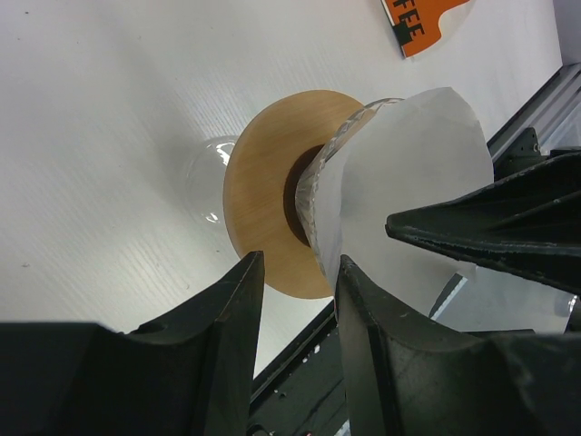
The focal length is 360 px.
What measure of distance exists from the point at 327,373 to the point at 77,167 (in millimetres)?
331

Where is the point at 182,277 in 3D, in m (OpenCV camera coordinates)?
(-0.098, 0.051, 0.310)

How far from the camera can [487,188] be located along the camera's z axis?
0.145 m

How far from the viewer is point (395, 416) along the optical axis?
0.204ft

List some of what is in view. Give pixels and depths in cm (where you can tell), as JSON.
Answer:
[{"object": "wooden collar", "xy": [259, 163], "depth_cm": 17.8}, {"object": "filter", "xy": [408, 173]}]

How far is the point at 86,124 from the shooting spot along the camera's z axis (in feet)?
0.842

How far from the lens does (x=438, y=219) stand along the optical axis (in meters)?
0.141

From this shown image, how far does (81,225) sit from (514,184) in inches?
10.89

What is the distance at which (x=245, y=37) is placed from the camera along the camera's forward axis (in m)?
0.313

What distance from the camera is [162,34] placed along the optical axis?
276 mm

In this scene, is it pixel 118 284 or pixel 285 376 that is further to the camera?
pixel 285 376

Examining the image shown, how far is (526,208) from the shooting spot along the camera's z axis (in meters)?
0.136

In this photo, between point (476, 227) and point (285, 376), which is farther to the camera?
point (285, 376)

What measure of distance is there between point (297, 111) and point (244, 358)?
5.10 inches

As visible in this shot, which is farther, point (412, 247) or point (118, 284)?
point (118, 284)

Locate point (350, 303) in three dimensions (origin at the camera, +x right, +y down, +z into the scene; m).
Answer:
(0.015, 0.023, 0.096)

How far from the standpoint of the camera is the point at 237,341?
3.51 inches

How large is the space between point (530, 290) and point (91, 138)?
0.745 m
